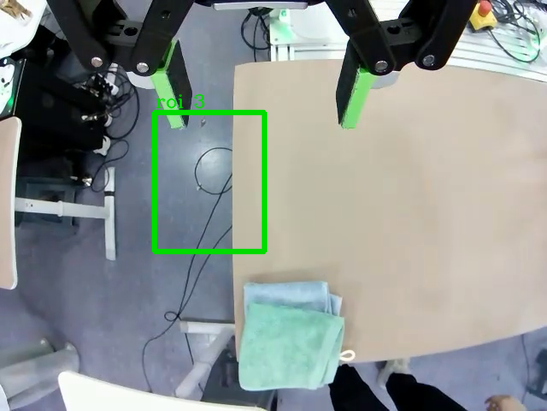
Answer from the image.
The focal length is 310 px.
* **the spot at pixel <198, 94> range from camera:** 60.8 inches
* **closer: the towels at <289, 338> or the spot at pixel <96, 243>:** the towels at <289, 338>
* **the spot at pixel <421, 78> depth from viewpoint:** 21.9 inches
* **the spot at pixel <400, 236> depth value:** 21.3 inches
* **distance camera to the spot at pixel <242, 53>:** 60.7 inches
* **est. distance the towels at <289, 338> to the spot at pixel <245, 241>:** 7.7 inches
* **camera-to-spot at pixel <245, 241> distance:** 22.3 inches
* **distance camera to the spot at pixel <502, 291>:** 19.9 inches
